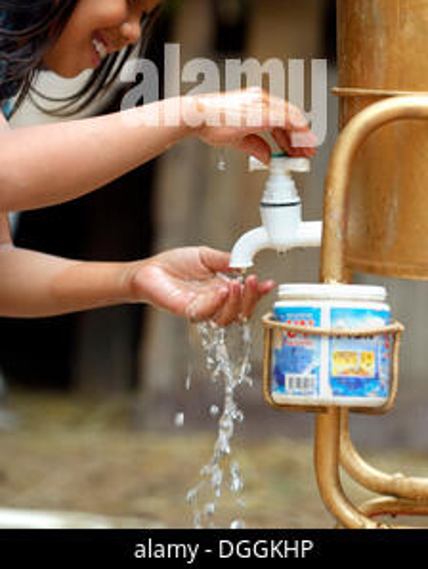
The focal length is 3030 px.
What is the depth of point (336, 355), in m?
2.615
